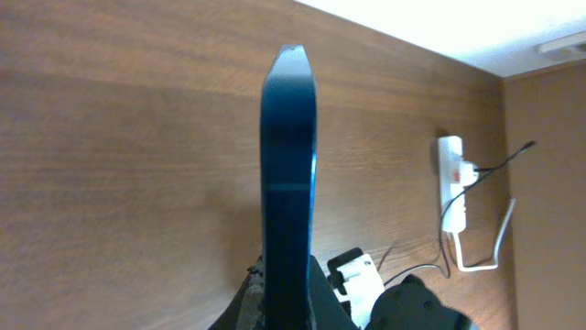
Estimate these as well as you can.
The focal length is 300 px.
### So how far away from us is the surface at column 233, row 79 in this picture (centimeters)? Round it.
37

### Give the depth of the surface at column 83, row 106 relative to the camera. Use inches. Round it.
11

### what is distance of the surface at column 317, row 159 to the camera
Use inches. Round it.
17

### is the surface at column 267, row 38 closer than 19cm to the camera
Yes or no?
no

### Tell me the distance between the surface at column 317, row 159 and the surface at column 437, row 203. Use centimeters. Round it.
35

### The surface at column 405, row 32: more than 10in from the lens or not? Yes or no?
yes

